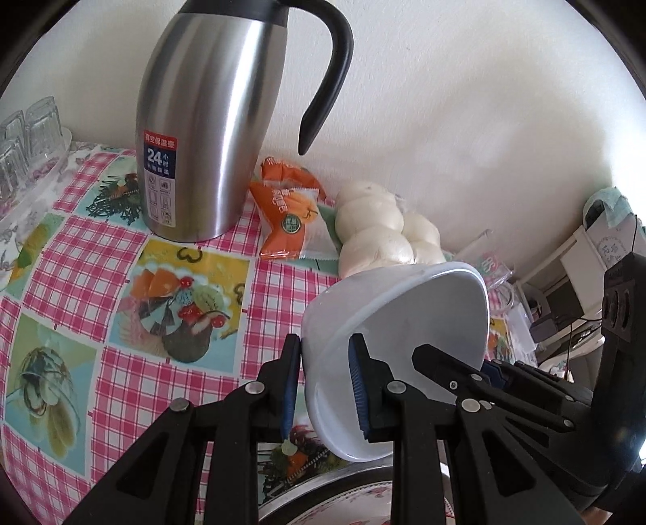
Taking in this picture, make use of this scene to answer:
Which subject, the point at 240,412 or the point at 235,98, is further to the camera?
the point at 235,98

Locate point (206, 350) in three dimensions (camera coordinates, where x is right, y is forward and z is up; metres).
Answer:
(-0.096, 0.183, -0.061)

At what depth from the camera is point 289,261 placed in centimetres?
26.8

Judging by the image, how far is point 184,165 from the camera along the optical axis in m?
0.16

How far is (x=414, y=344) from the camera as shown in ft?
0.53

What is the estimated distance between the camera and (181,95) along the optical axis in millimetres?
115

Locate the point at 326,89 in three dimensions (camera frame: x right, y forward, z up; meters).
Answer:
(0.003, 0.135, 0.129)

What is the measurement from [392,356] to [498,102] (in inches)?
15.46

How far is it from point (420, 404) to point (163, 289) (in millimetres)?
216

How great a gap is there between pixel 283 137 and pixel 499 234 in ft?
1.64

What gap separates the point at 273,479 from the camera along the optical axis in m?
0.15

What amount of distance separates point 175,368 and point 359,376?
0.509 ft

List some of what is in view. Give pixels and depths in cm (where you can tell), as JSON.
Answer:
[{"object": "checked tablecloth", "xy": [81, 258]}, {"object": "tilted white bowl", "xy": [407, 318], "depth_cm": 16.0}]

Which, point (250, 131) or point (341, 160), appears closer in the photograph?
point (250, 131)

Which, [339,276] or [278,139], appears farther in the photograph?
[278,139]

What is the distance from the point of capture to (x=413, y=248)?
0.27m

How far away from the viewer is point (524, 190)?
0.36 metres

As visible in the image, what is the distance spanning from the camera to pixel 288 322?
0.748 ft
